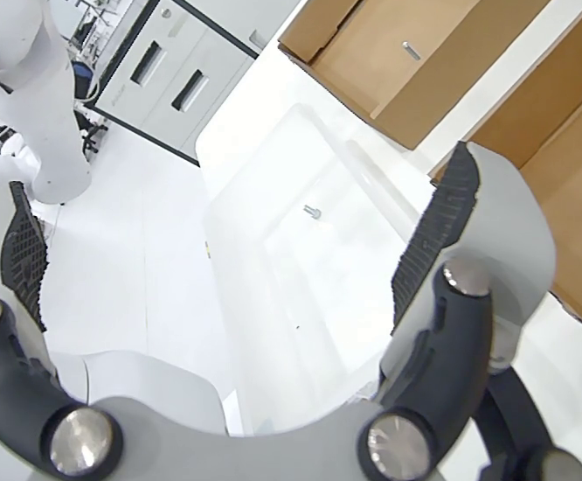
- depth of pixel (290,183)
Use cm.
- 53.8 cm.
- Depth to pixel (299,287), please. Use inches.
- 20.1 in.
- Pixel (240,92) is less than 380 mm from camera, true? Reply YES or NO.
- NO.
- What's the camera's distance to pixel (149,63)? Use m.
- 1.012 m.
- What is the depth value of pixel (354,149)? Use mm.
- 521 mm.
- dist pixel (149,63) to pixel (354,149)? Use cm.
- 75.2 cm.
